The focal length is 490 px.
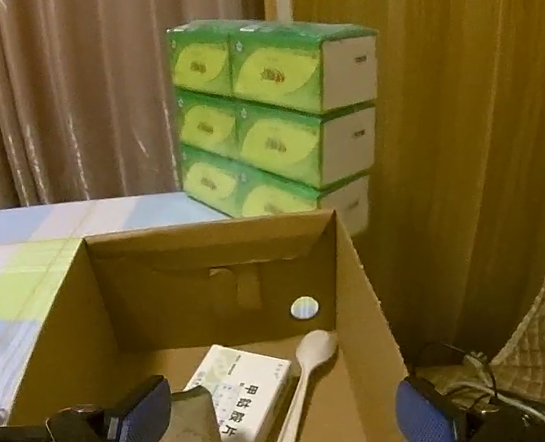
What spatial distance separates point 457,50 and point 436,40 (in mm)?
36

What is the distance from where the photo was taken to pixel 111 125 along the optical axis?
157.7cm

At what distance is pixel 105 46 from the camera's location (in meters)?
1.443

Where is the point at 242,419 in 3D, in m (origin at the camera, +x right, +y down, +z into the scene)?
(-0.022, 0.145, 0.345)

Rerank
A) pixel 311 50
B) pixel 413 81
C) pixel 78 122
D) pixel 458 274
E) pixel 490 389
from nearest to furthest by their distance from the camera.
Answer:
pixel 311 50
pixel 413 81
pixel 490 389
pixel 458 274
pixel 78 122

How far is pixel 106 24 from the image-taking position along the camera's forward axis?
1.409 meters

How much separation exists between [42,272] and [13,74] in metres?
1.092

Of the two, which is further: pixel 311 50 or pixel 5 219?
pixel 5 219

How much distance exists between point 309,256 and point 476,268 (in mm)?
552

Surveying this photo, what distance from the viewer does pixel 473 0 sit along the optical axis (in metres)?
0.619

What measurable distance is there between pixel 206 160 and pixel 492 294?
1.949 feet

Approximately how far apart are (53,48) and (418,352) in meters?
1.345

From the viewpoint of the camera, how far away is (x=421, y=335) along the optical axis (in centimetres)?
90.6

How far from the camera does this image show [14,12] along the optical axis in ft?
4.295

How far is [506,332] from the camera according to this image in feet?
3.035

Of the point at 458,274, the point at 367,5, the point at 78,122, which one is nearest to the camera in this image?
the point at 367,5

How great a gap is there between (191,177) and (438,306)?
504mm

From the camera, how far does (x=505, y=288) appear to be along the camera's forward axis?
0.874 meters

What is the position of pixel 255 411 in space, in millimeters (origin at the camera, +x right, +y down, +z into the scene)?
(-13, 141, 350)

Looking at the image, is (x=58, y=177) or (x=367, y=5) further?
(x=58, y=177)

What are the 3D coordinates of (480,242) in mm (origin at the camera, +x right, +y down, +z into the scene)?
(362, 32, 818)

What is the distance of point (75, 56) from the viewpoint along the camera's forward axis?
1.425m
